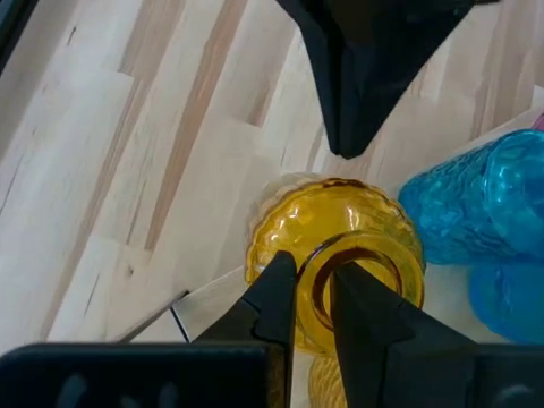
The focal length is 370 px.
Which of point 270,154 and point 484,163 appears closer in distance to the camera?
point 484,163

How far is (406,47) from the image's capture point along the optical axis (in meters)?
0.126

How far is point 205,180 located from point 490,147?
181 mm

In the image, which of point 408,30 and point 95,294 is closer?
point 408,30

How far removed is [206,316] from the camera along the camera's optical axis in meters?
0.210

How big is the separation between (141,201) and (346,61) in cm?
18.0

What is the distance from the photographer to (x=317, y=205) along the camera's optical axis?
4.43 inches

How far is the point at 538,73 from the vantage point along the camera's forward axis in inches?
13.08

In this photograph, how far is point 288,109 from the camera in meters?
0.289

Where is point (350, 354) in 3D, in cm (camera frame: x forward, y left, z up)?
(8.0, -1.7, -3.3)

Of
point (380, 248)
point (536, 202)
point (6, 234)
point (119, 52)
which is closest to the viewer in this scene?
point (380, 248)

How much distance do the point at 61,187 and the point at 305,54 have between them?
0.208 meters

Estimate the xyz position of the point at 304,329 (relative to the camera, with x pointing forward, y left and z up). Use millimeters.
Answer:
(100, -9, -34)

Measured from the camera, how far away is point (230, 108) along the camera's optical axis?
282 millimetres

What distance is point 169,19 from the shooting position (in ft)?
0.939

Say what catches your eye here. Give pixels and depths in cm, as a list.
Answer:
- ribbed amber vase [336, 231]: 10.7 cm

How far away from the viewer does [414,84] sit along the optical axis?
310 mm

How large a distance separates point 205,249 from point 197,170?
2.28 inches
